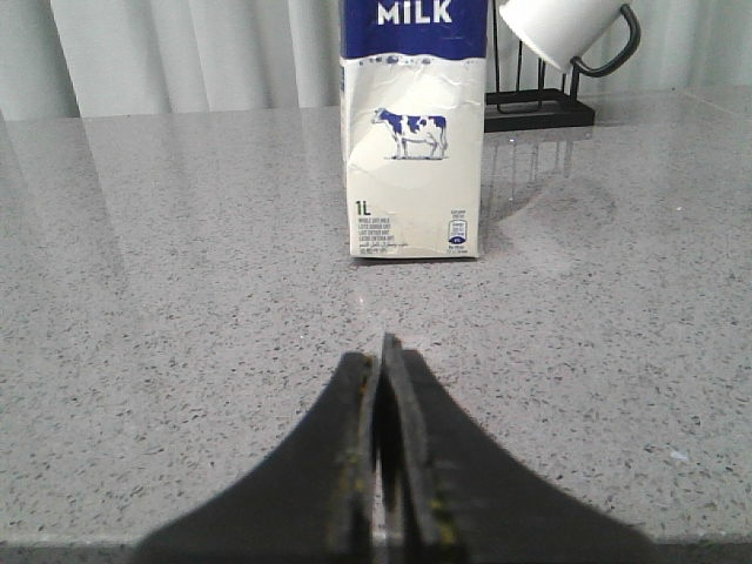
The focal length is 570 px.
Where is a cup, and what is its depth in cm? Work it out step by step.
Location: (559, 29)
Edges: (519, 38), (639, 38)
Size in the image = 639 - 519 = 120 px
Actual size ≈ 10.4 cm
Depth = focal length × actual size / size in the image = 570 × 10.4 / 120 = 49.4 cm
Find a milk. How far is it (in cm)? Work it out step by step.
Location: (414, 55)
Edges: (342, 129), (482, 129)
Size in the image = 482 - 342 = 140 px
Actual size ≈ 7.2 cm
Depth = focal length × actual size / size in the image = 570 × 7.2 / 140 = 29.3 cm
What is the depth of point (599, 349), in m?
0.250
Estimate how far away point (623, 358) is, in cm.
24.3
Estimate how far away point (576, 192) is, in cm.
42.0
